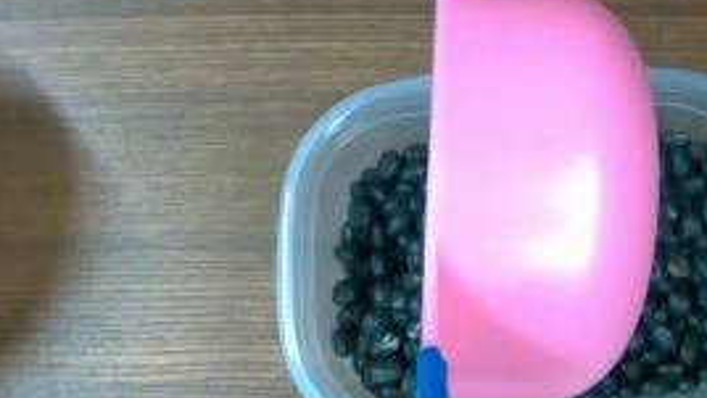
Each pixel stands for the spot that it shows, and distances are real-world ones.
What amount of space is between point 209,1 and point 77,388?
6.63 inches

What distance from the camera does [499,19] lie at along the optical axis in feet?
0.403

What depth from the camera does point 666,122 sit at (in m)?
0.275

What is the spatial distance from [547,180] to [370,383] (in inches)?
6.94

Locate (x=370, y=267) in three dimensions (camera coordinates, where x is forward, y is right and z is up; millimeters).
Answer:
(291, 7, -23)

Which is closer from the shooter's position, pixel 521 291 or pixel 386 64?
pixel 521 291

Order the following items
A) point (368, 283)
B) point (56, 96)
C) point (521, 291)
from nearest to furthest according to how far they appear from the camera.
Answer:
point (521, 291) < point (368, 283) < point (56, 96)

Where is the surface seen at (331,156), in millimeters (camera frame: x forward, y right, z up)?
(281, -6, 14)

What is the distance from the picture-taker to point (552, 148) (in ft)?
0.374

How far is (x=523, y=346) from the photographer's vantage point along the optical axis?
11.7cm

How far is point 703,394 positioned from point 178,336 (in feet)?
0.657

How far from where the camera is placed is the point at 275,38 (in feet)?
1.204

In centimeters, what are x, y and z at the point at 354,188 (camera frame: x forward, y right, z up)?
(29.7, 0.1, 0.4)

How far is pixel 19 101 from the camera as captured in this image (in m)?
0.382

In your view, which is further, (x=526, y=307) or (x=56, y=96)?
(x=56, y=96)

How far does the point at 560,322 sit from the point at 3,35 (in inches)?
13.33

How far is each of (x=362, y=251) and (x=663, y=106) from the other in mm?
112

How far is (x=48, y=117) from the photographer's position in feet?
1.240

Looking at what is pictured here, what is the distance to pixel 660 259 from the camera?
0.892 ft

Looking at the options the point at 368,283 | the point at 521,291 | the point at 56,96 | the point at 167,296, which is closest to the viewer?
the point at 521,291

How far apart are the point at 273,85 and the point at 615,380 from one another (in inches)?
7.22

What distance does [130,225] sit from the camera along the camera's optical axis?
0.363m

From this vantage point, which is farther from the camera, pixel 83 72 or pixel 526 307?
pixel 83 72
